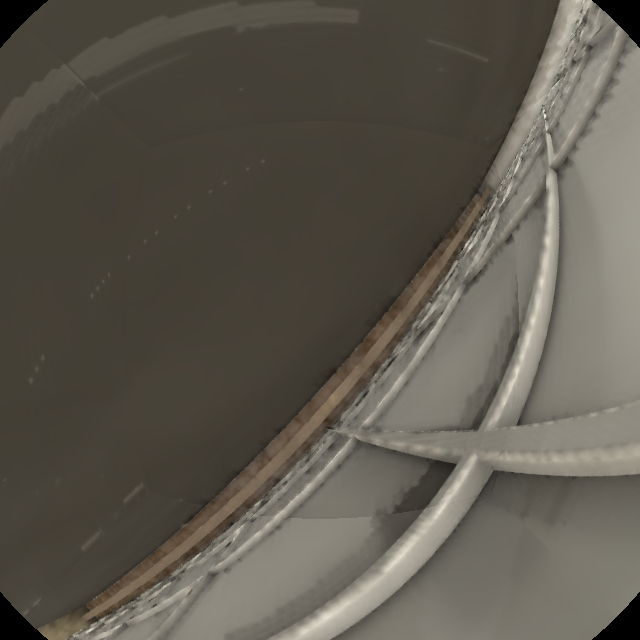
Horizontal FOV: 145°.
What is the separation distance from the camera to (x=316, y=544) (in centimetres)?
8.5

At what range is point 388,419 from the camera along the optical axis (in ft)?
0.586

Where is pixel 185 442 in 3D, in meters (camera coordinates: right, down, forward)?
(-0.101, 0.092, 0.157)

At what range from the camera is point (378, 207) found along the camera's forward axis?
16.5 centimetres

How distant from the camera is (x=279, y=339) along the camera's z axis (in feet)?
0.596

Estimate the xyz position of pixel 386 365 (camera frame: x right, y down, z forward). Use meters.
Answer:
(0.163, 0.112, 0.601)

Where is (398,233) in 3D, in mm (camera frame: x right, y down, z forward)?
(87, -96, 262)

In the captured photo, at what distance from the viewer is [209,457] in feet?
0.788

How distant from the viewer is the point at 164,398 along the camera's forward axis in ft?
0.337

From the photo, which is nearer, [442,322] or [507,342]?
[507,342]

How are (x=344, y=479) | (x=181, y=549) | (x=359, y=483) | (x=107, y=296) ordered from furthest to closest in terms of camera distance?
(x=181, y=549)
(x=344, y=479)
(x=359, y=483)
(x=107, y=296)

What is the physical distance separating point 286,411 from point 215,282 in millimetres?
440

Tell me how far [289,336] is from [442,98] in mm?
216

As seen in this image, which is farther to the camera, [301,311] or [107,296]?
[301,311]

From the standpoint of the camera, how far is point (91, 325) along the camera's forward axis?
1.96 inches

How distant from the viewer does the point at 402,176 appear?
0.522ft

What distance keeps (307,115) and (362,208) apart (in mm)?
88

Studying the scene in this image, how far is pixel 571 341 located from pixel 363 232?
0.153m

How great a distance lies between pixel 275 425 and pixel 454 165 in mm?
565

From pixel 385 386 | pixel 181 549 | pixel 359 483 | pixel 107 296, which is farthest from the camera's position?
pixel 181 549

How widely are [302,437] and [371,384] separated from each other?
22.9cm

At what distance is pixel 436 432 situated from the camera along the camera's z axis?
71 mm
